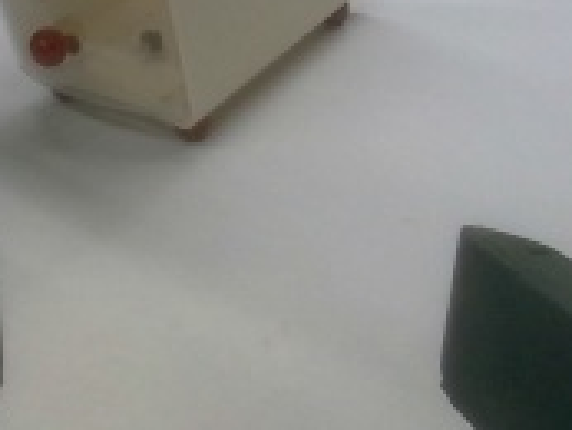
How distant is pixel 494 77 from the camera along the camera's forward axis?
0.35m

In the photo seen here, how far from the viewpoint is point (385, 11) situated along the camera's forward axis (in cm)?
41.5

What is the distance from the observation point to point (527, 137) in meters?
0.32

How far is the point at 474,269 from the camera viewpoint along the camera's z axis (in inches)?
3.83

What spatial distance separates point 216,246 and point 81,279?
54mm

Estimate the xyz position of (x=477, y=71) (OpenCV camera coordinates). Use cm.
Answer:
(8.7, -6.7, 35.8)

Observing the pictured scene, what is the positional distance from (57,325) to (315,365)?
0.09m

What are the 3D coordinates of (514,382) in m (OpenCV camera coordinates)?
(0.026, 0.020, 0.091)

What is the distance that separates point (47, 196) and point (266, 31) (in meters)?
0.13

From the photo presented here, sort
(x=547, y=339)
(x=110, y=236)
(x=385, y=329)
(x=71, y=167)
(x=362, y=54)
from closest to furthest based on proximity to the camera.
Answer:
(x=547, y=339)
(x=385, y=329)
(x=110, y=236)
(x=71, y=167)
(x=362, y=54)

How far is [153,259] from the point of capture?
0.28 m

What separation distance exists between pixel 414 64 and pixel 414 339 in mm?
174

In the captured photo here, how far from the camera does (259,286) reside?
261mm

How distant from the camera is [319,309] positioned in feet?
0.82

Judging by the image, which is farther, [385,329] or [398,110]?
[398,110]

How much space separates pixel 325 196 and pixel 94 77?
0.12 m

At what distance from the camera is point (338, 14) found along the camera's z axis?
405 millimetres

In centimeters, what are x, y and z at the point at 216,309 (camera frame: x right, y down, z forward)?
(-2.5, 3.3, 25.4)

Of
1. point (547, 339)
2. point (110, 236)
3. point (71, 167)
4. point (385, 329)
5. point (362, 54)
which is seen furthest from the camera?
point (362, 54)

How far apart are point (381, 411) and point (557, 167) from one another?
13.4cm

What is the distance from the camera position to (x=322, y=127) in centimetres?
33.4
